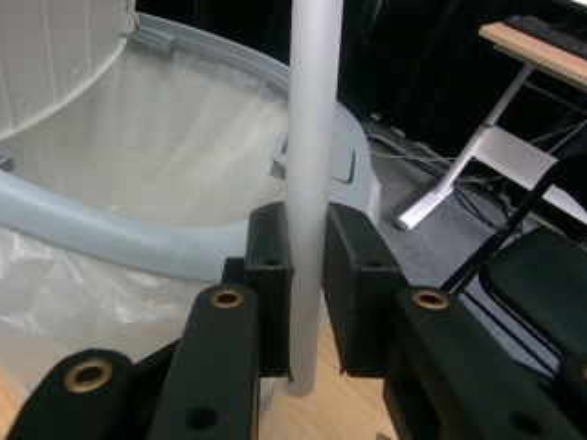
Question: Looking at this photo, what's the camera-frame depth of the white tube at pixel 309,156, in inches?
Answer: 3.7 in

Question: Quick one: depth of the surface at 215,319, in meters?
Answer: 0.064 m

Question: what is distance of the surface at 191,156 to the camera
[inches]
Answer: 12.3 in

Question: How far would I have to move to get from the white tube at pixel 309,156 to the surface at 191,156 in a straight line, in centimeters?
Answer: 23.6 cm

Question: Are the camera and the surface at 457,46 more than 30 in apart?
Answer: yes

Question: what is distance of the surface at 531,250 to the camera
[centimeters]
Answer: 96.6 cm

